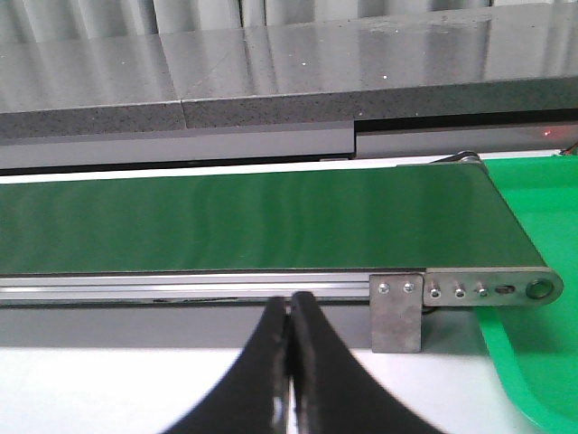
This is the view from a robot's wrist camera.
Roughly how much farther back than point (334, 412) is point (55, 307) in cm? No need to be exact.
33
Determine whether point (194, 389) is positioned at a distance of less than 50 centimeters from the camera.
Yes.
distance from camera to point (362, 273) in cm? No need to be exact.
29
